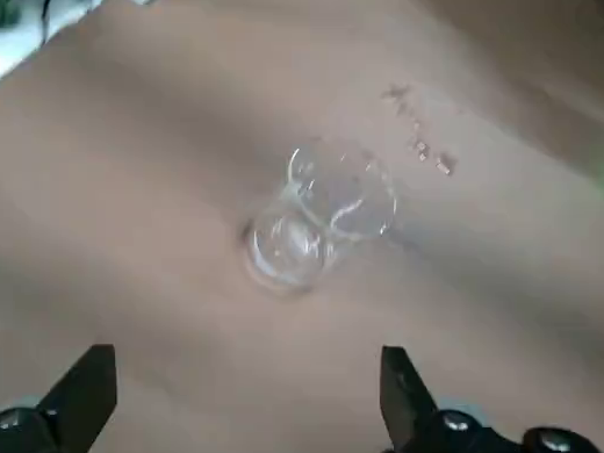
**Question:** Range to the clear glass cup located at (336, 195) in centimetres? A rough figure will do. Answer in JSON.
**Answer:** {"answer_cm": 50}

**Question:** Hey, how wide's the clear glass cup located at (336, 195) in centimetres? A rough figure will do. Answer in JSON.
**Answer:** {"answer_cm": 11}

